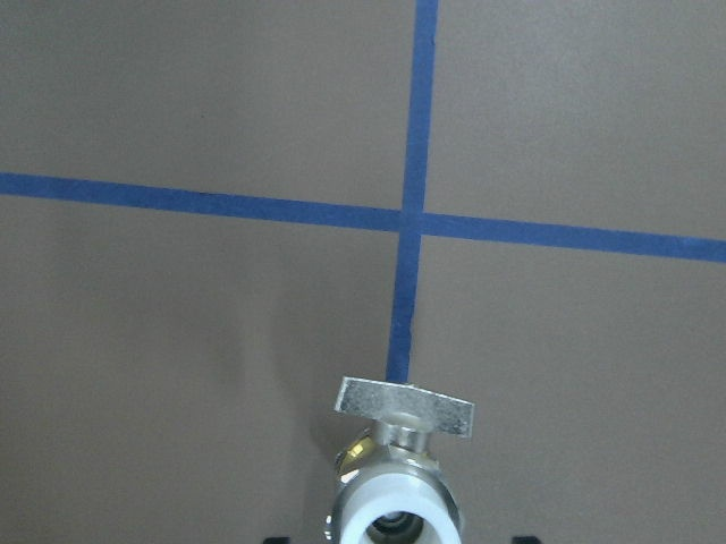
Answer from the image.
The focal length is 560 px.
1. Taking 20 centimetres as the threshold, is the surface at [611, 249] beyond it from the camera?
Yep
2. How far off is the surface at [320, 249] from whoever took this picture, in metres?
Around 0.254 metres
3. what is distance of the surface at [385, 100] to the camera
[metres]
Around 0.258 metres
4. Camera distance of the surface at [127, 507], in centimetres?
Around 24.8 centimetres
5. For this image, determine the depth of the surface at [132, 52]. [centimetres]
Around 25.7 centimetres
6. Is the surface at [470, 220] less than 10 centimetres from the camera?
Nope
